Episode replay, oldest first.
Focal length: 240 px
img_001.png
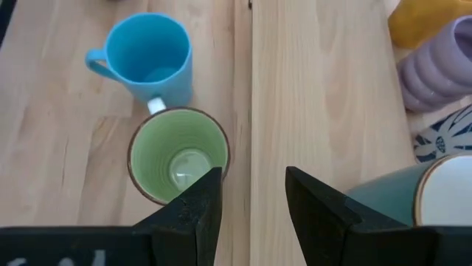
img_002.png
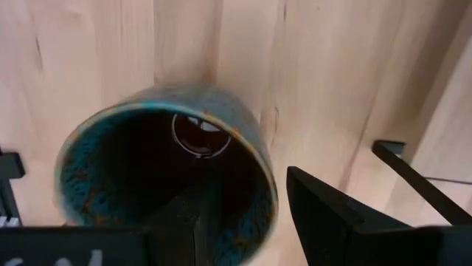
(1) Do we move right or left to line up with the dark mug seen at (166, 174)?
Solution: left
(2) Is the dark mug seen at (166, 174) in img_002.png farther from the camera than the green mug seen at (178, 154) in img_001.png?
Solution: nope
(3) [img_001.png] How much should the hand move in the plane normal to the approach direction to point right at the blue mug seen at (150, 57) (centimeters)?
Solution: 12.0 centimetres left, 4.1 centimetres up
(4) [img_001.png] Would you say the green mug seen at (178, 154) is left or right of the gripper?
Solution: left
